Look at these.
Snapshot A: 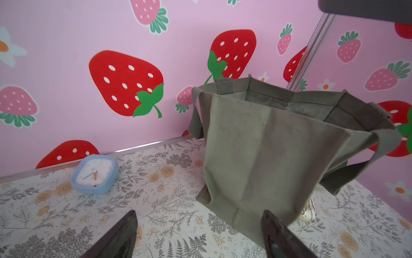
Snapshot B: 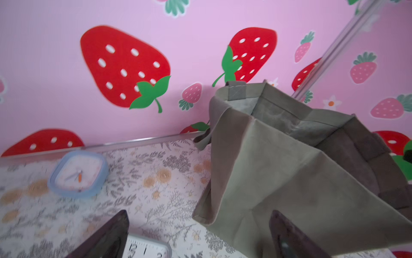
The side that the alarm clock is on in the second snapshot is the left.
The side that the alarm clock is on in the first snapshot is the left.
